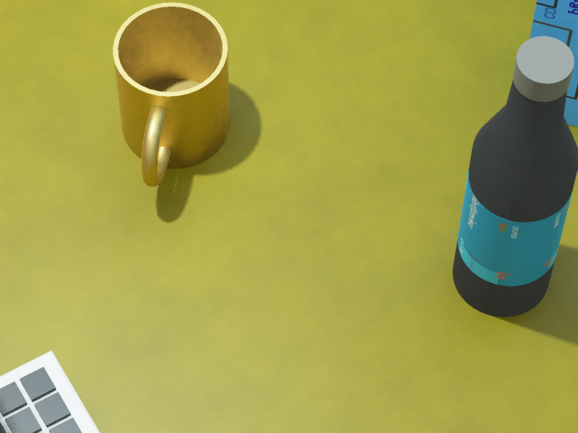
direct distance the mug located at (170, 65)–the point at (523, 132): 11.9 inches
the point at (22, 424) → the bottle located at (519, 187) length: 12.6 inches
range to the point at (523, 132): 41.8 inches
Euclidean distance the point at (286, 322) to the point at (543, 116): 9.5 inches
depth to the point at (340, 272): 48.3 inches
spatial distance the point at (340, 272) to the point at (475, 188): 5.6 inches
